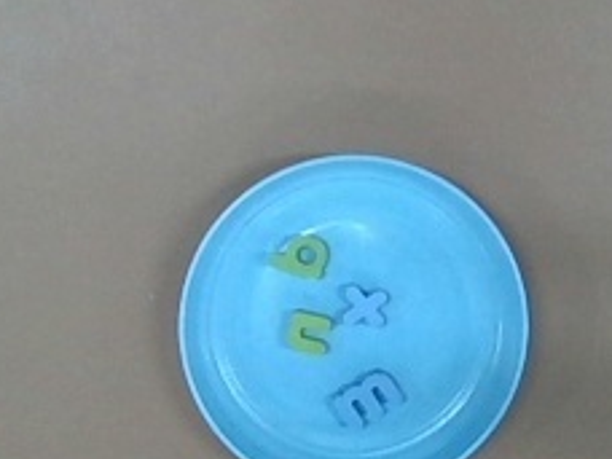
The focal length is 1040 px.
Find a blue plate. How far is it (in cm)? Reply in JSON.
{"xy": [355, 299], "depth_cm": 61.7}
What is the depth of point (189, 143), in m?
0.615
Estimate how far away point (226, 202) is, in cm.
61.8
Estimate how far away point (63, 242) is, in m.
0.618
